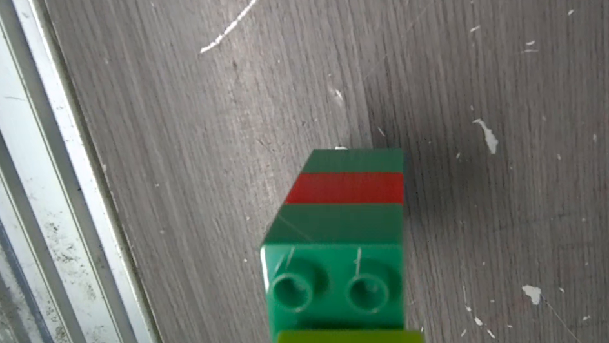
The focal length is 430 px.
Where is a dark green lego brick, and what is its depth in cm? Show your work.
Location: (331, 249)
Opposite edges: (265, 273), (403, 270)
Size in the image = √((403 - 265)² + (273 - 270)²) = 138 px
Actual size ≈ 2.9 cm
Depth = focal length × actual size / size in the image = 430 × 2.9 / 138 = 9.0 cm
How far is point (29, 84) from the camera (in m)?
0.20
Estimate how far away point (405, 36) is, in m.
0.17
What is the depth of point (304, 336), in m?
0.09
